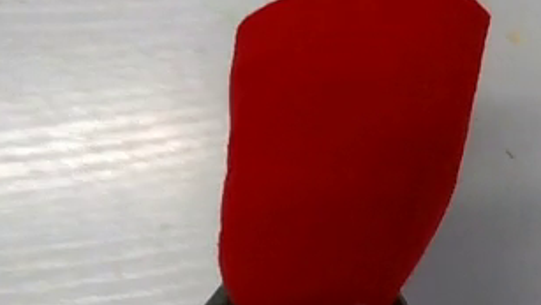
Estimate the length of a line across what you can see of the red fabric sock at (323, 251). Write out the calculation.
Real size ≈ 3.2 cm
Edges: (220, 232), (410, 268)
Size in pixels = sqrt((410 - 220)^2 + (268 - 232)^2) = 193 px
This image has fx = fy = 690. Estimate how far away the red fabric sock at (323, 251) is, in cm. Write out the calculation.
Depth = focal length * real size / size in pixels = 690 * 3.2 / 193 = 11.4 cm
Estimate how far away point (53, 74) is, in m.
0.208
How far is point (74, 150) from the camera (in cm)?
20.9
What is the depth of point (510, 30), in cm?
22.5
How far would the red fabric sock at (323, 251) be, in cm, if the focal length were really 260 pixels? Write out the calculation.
Depth = focal length * real size / size in pixels = 260 * 3.2 / 193 = 4.3 cm
